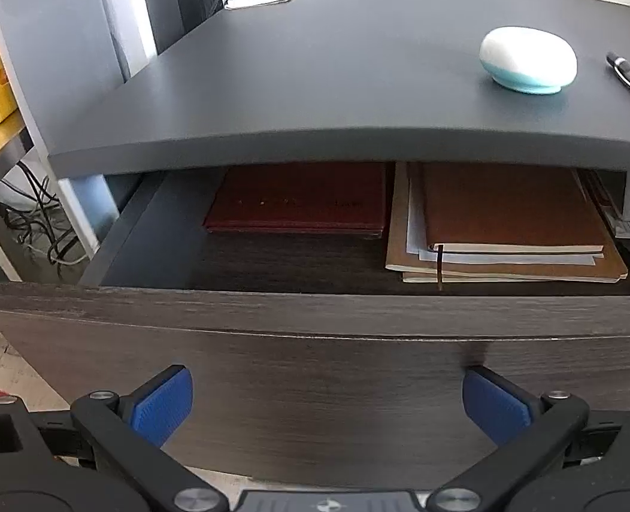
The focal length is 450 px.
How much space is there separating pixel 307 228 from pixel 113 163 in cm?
16.1

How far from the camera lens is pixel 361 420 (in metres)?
0.16

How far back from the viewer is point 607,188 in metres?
0.34

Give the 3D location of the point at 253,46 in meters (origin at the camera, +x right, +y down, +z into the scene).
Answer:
(-0.051, -0.169, 0.328)

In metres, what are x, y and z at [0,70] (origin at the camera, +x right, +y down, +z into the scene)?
(-0.527, -0.310, 0.556)

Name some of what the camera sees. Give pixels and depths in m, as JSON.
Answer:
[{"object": "brown notebook", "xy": [505, 208], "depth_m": 0.325}, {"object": "dark wooden drawer", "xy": [385, 322], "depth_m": 0.129}, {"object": "red book", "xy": [302, 199], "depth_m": 0.368}]

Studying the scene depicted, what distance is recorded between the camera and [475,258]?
0.30 meters

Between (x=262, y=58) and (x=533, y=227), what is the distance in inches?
9.31

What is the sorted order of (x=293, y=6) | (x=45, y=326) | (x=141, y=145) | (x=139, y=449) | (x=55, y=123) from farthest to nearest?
(x=55, y=123)
(x=293, y=6)
(x=141, y=145)
(x=45, y=326)
(x=139, y=449)

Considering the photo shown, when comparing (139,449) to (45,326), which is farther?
(45,326)

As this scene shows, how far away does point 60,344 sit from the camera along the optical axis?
0.534 feet

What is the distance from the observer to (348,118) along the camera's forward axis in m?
0.21

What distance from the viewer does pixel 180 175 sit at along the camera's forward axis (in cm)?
32.1

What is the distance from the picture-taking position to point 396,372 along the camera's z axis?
0.14m

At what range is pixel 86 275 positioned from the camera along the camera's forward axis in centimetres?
23.2

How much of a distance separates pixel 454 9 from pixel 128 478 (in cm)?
45.0

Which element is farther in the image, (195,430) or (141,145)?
(141,145)

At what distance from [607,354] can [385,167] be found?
0.985 ft
